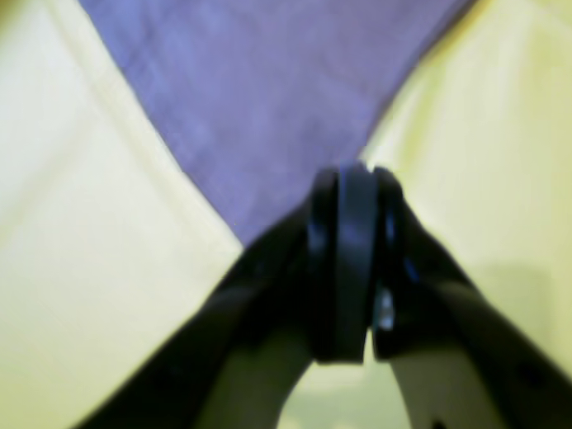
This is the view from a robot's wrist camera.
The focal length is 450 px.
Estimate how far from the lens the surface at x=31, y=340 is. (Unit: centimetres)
33.3 cm, roughly.
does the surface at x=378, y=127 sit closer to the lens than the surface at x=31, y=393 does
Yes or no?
yes
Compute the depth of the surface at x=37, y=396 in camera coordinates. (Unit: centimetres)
About 32.1 cm from the camera.
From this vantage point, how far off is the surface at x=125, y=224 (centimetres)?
Somewhere near 30.8 cm.
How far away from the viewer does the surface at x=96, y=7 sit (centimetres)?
The camera is 37.1 cm from the surface at x=96, y=7.
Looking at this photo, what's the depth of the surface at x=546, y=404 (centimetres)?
Estimated at 5.2 cm.
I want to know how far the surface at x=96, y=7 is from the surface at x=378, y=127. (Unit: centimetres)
approx 26.6 cm
